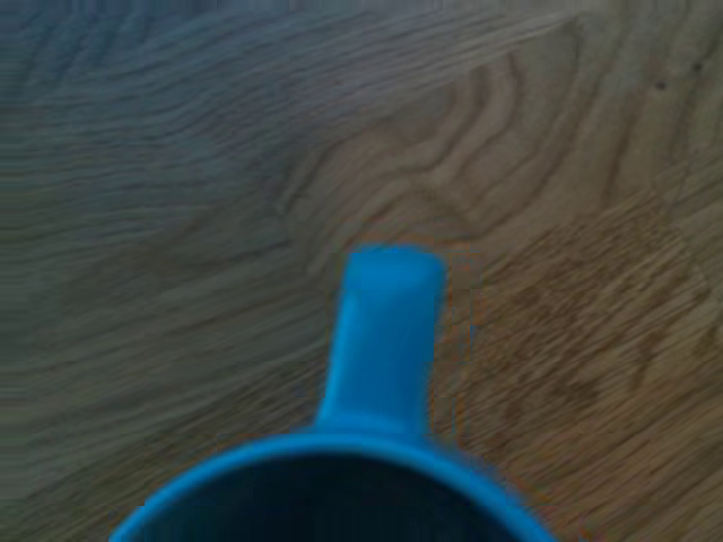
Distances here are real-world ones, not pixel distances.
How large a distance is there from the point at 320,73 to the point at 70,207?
82 mm

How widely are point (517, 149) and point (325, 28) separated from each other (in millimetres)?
66

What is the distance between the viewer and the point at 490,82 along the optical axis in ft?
0.652

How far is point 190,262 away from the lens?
197 mm

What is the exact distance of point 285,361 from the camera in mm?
195

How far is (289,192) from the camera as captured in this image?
0.198m

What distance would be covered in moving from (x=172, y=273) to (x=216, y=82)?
0.057 meters

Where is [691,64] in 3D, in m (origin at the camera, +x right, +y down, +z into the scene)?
(0.093, -0.061, 0.199)

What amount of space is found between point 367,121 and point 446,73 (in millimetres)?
27

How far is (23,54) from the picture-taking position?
200 millimetres

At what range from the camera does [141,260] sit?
197 millimetres

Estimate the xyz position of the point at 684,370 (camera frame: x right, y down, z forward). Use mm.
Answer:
(89, 27, 195)

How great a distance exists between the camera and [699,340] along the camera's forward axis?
0.195 meters

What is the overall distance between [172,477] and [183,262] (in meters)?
0.061

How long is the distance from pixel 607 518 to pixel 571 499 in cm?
1.1

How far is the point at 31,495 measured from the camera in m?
0.194

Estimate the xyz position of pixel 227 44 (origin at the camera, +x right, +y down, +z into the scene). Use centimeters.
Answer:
(-4.2, -6.7, 19.9)

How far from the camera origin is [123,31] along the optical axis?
199 mm
